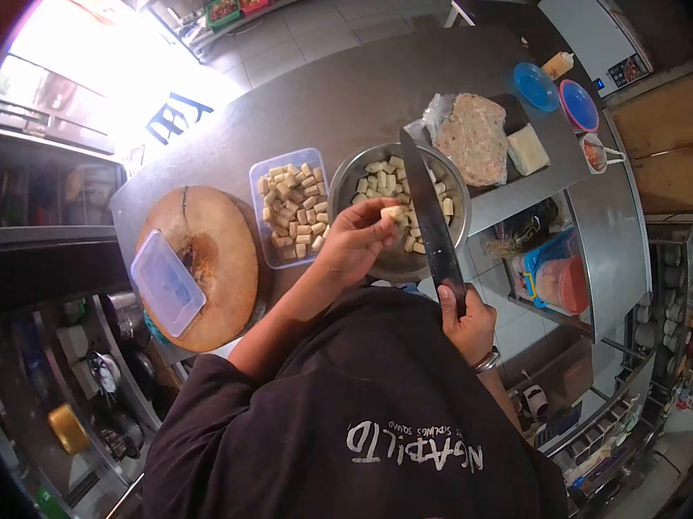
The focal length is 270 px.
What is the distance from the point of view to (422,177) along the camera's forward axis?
10.22 inches

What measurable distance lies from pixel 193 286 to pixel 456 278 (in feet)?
1.748

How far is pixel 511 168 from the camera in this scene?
547 mm

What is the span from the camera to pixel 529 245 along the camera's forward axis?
108.2cm

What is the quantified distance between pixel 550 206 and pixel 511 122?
752mm

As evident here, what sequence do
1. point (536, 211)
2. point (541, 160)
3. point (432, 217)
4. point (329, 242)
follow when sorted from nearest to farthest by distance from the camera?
point (432, 217) < point (329, 242) < point (541, 160) < point (536, 211)

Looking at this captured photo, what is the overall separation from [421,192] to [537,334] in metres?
1.632

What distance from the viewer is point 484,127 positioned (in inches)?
20.22

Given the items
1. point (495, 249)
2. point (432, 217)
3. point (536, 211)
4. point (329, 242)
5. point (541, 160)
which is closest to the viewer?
point (432, 217)

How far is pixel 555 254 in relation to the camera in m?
0.982

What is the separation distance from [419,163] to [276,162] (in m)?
0.410

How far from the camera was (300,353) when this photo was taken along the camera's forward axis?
13.22 inches

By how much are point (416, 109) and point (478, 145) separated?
17.2 cm

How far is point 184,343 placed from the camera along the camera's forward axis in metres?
0.540

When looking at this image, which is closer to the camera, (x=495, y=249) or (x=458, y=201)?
(x=458, y=201)

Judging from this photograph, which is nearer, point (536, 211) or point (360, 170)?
point (360, 170)

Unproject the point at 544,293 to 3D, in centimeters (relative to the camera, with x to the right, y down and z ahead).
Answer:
(90.3, 15.4, 96.5)

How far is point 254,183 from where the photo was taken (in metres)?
0.537

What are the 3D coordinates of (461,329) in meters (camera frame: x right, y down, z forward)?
(0.152, 0.093, 0.323)

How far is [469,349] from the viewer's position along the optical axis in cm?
31.7

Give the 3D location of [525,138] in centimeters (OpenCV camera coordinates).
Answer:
(43.9, -30.2, 49.8)

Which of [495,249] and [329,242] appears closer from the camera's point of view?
[329,242]

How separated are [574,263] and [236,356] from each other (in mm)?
1236
